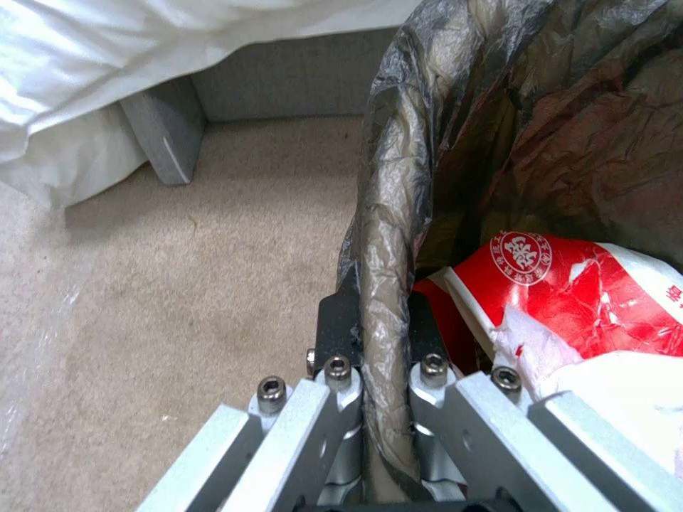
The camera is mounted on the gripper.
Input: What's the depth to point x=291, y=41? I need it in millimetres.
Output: Estimated at 605 mm.
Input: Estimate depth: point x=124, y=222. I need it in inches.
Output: 24.6 in from the camera.
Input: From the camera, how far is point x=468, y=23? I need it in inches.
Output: About 5.1 in.
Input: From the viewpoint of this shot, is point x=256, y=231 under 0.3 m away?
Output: No
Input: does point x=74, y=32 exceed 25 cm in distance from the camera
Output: Yes
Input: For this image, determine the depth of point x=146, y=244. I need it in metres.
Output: 0.598 m.
